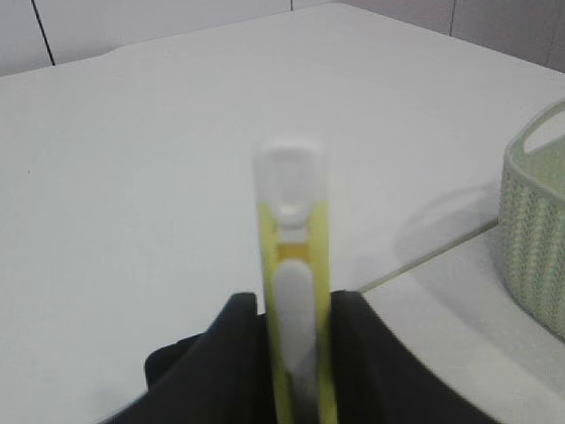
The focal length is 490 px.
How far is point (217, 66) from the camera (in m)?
0.66
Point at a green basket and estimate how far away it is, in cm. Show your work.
Location: (538, 269)
Edges: (554, 105), (554, 332)
Span in the image = 332 - 105 = 227 px
Physical span: about 12.8 cm
Distance from the camera = focal length * physical span / span in the image = 490 * 12.8 / 227 = 27.6 cm
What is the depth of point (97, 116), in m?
0.55
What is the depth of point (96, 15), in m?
0.71
